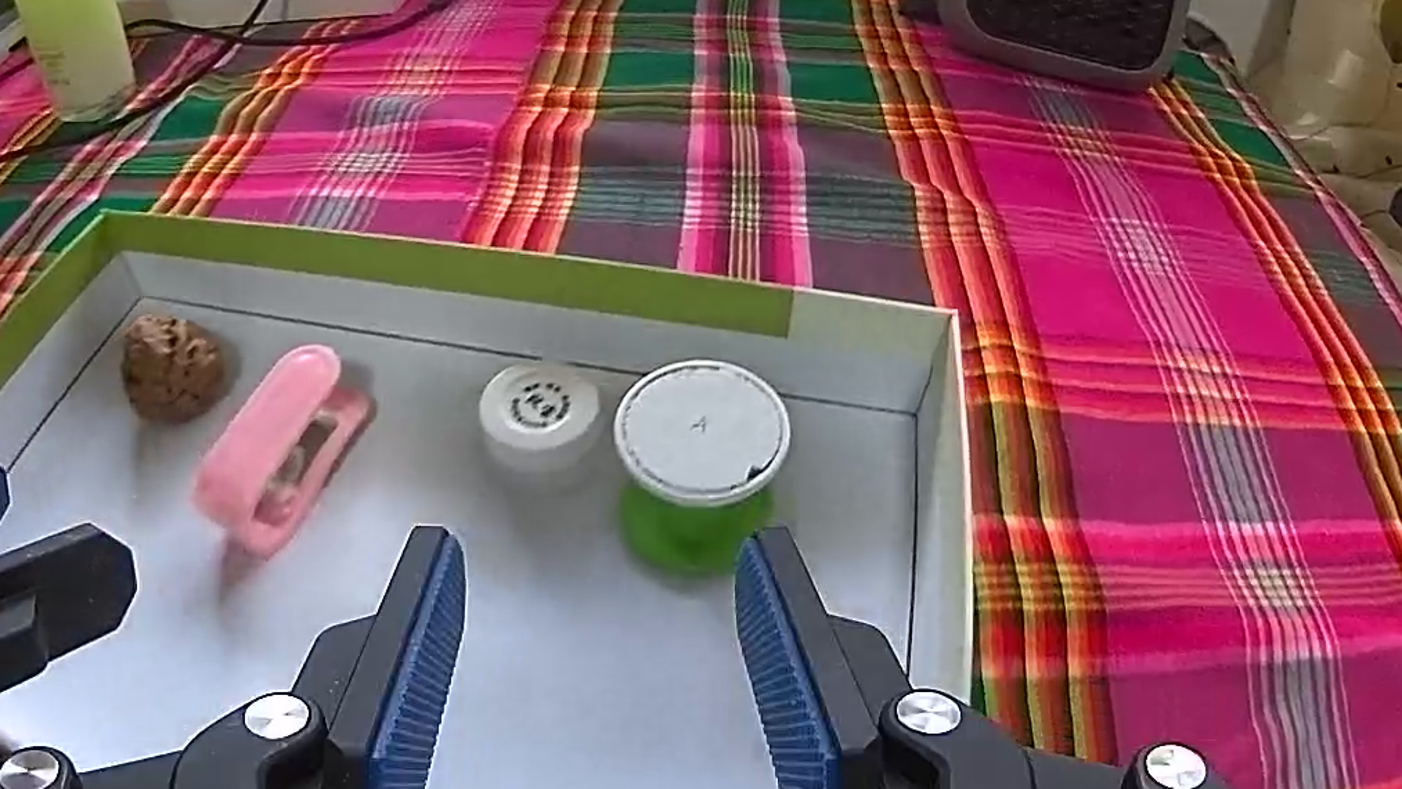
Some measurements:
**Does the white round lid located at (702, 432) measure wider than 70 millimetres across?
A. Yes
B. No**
B.

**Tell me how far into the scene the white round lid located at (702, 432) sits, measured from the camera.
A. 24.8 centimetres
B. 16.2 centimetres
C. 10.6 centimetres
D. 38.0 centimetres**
B.

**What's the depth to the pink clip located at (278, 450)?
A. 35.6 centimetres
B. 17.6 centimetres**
B.

